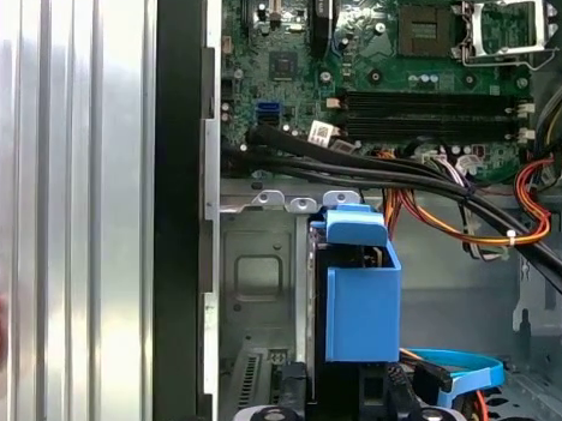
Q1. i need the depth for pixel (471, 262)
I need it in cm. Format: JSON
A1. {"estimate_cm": 37.9}

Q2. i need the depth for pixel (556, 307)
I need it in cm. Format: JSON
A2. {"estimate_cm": 31.8}

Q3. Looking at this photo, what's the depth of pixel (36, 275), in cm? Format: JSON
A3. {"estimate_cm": 38.0}

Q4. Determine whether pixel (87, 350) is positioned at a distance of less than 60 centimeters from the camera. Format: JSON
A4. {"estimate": true}

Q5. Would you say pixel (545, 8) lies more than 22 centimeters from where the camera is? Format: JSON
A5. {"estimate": true}

